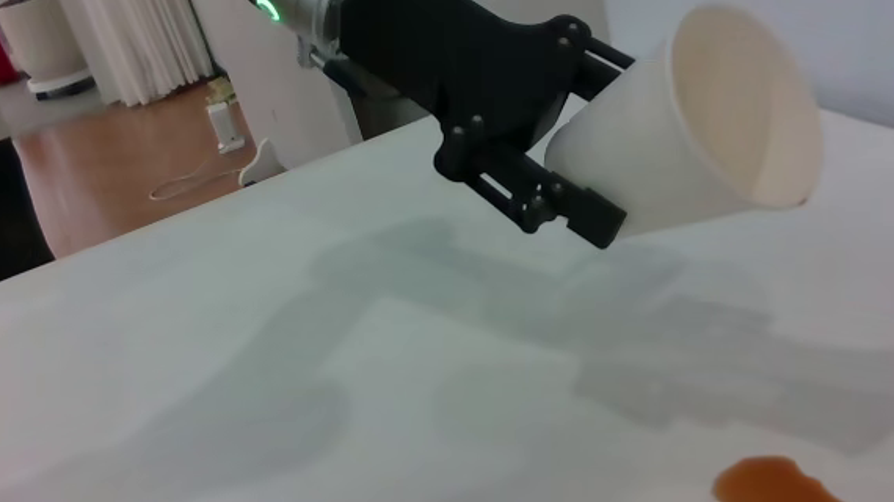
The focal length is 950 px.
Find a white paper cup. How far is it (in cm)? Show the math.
Position in the image: (684, 159)
Edges: (629, 213), (796, 64)
Size in pixels = √((796 - 629)² + (213 - 64)²) = 224 px
True size ≈ 8.4 cm
Depth = focal length × true size / size in pixels = 950 × 8.4 / 224 = 35.6 cm
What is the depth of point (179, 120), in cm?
404.7
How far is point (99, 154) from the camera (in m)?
3.868
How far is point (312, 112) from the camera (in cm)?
230.9
